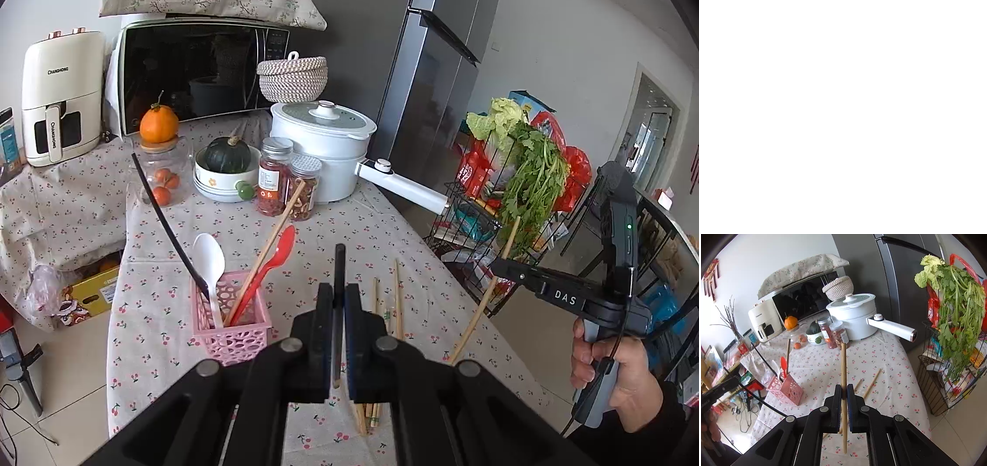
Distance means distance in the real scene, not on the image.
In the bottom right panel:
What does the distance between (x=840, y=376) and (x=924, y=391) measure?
1.497 feet

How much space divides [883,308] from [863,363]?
0.45 m

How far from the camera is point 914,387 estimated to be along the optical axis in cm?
26.1

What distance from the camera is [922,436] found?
0.146 ft

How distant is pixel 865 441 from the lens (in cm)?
19.8

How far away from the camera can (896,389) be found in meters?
0.28

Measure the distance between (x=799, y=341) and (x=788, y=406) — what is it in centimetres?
42.4

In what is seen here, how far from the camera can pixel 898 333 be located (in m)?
0.33

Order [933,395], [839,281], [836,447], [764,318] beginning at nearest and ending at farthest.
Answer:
[836,447], [933,395], [839,281], [764,318]

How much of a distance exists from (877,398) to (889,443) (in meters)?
0.25

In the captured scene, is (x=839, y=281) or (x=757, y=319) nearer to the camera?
(x=839, y=281)

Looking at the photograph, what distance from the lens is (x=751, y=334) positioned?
2.009 ft

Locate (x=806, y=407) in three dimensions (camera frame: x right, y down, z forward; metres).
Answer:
(-0.124, 0.155, 0.316)

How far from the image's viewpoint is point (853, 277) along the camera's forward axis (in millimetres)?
712

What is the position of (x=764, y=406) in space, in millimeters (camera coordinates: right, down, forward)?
(-345, 203, 348)

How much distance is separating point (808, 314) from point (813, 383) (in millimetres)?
487

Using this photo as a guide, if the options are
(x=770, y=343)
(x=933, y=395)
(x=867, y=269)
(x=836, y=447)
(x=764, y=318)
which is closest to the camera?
(x=836, y=447)

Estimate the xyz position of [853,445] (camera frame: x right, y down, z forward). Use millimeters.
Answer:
(19, 199, 197)

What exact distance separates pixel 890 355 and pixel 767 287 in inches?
29.10

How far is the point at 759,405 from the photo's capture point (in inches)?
26.55

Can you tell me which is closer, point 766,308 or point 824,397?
point 824,397

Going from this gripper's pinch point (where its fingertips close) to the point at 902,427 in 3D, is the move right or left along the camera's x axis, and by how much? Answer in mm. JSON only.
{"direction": "right", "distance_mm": 38}

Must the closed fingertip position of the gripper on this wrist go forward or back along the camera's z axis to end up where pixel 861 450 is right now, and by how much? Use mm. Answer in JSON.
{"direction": "forward", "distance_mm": 53}

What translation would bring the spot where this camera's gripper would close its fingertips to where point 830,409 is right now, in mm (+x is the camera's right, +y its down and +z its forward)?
(-12, 2, -50)

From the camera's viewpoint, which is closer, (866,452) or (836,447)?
(866,452)

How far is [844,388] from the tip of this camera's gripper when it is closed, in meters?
0.01

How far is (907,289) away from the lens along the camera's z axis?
447mm
